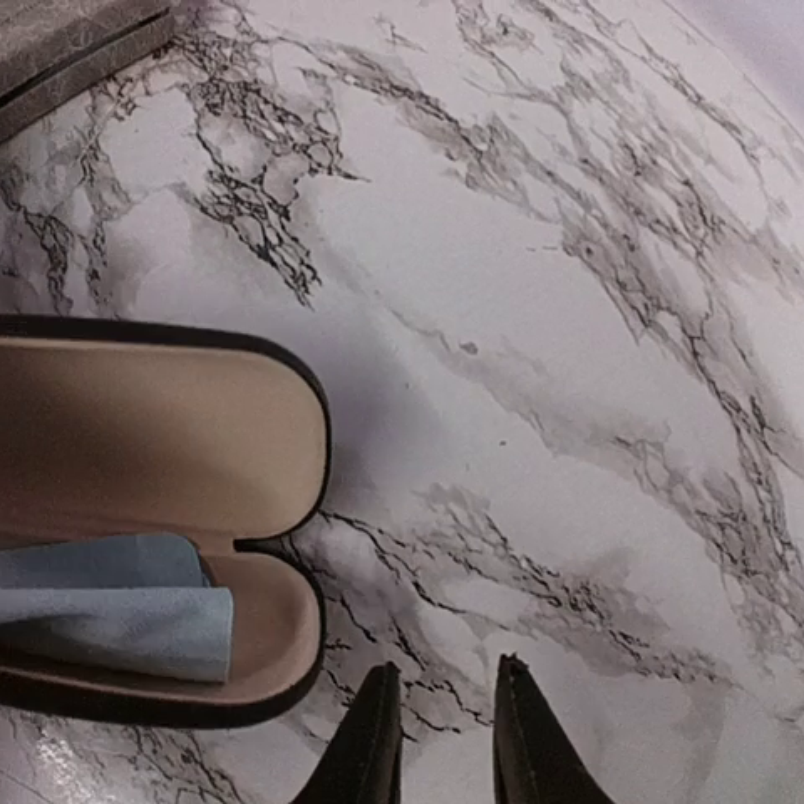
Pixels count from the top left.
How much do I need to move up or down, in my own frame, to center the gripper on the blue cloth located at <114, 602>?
1.0 cm up relative to the gripper axis.
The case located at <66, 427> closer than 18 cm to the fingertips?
Yep
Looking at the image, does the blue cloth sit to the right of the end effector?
Nope
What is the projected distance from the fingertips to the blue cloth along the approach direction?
Close to 0.7 cm.
